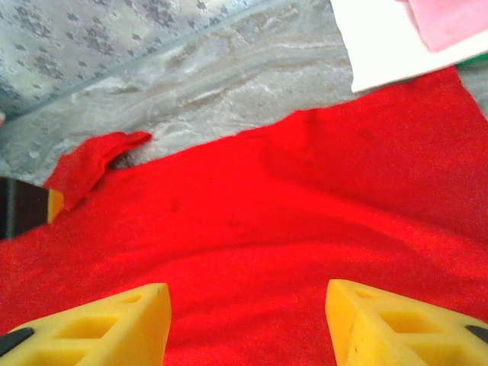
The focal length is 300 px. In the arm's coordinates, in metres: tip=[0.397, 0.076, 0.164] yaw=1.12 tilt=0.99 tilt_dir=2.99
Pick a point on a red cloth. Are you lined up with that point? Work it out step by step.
Red cloth: at (363, 191)
Where the gripper would land if lowered vertically: (333, 317)
Offset right in the picture: about 0.038 m
Offset up in the picture: about 0.089 m
Picture right, in the arm's axes = (cos(yaw), sin(yaw)) = (cos(1.12), sin(1.12)) = (0.436, 0.900)
Picture up, in the arm's axes = (-sin(yaw), cos(yaw)) = (-0.900, 0.436)
Move = offset right * picture right + offset up * picture up = 0.038 * (0.436, 0.900) + 0.089 * (-0.900, 0.436) = (-0.064, 0.073) m
Goal = tip + move = (0.397, 0.076) + (-0.064, 0.073) = (0.333, 0.149) m
Distance to move = sqrt((-0.064)^2 + 0.073^2) = 0.097 m
Lined up (within 0.02 m)? 0.097 >= 0.02, so no
